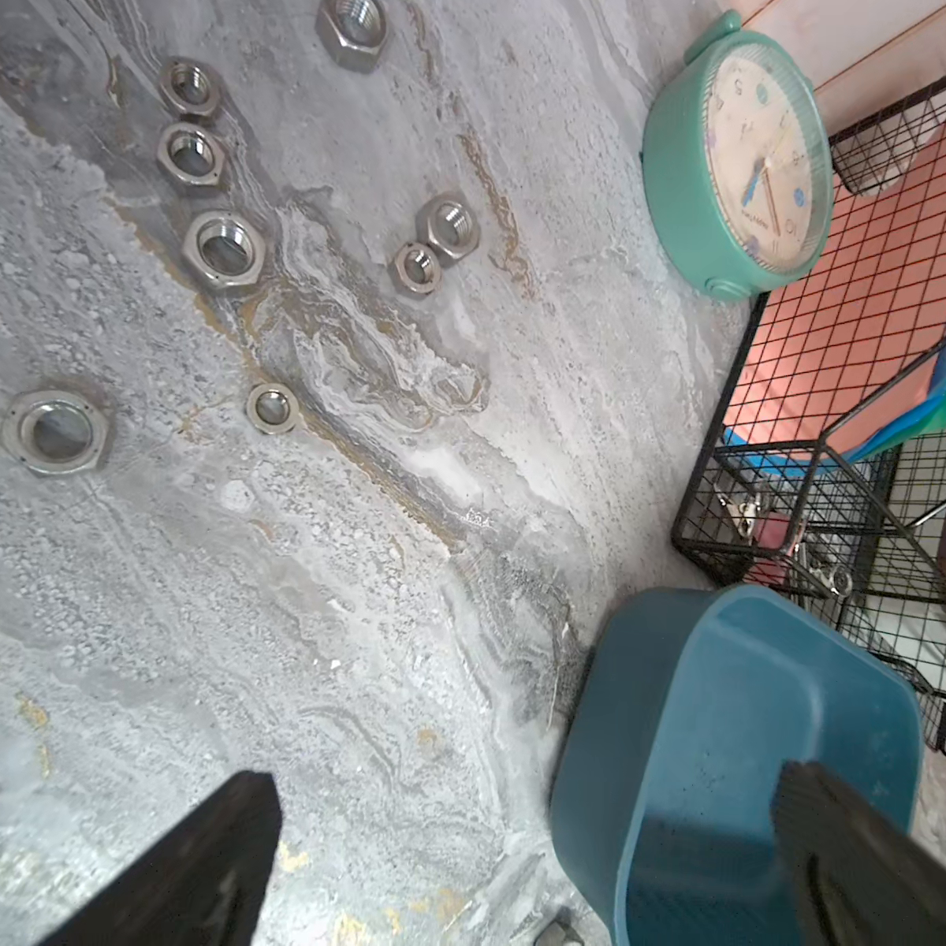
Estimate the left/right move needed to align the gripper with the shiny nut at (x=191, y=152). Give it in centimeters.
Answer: left by 11.3
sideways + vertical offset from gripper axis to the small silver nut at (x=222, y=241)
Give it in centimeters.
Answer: left by 10.6 / up by 7.5
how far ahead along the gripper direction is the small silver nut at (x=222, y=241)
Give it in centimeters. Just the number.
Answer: 13.8
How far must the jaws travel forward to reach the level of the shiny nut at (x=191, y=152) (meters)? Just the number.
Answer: 0.145
